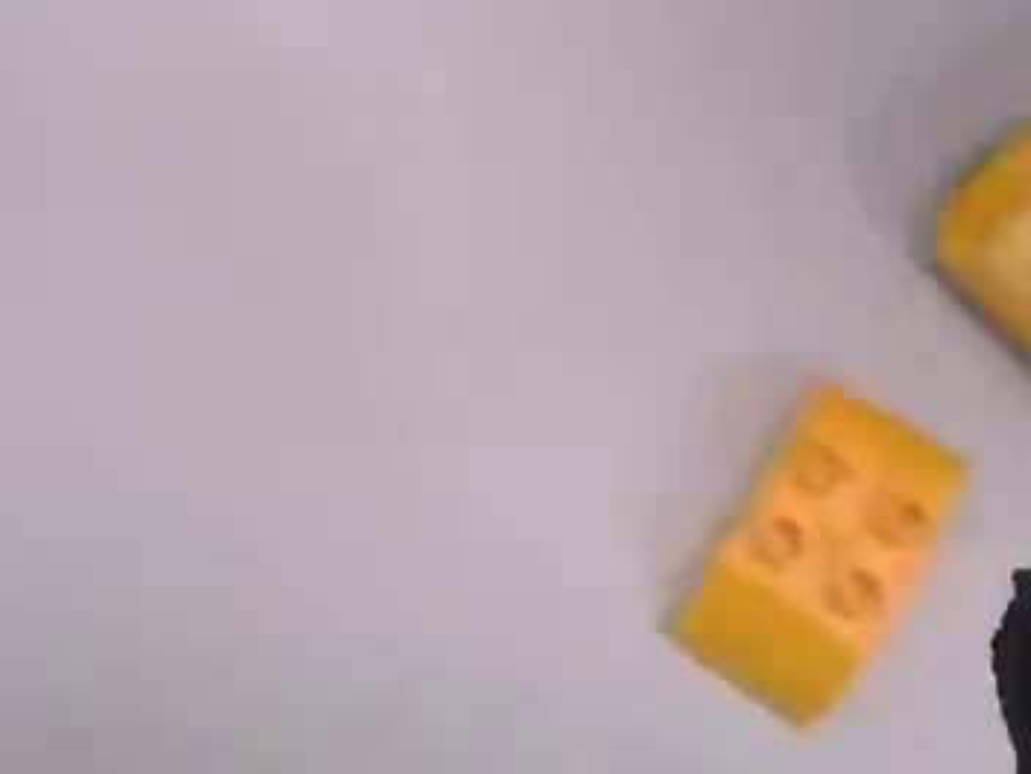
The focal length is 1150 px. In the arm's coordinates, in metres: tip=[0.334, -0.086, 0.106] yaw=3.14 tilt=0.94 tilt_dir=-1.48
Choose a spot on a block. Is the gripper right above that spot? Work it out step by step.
Block: at (804, 590)
Spot straight below the gripper: (543, 736)
Gap right in the image ~ 0.049 m
Gap up in the image ~ 0.023 m
Image right, in the arm's axes = (cos(yaw), sin(yaw)) = (cos(3.14), sin(3.14)) = (-1.000, 0.002)
Image up, in the arm's axes = (-sin(yaw), cos(yaw)) = (-0.002, -1.000)
Move = gap right * image right + gap up * image up = 0.049 * (-1.000, 0.002) + 0.023 * (-0.002, -1.000) = (-0.049, -0.023) m
New position = tip + move = (0.334, -0.086) + (-0.049, -0.023) = (0.285, -0.109) m
Distance to move = sqrt((-0.049)**2 + (-0.023)**2) = 0.054 m
Lined up (within 0.02 m)? 0.054 >= 0.02, so no
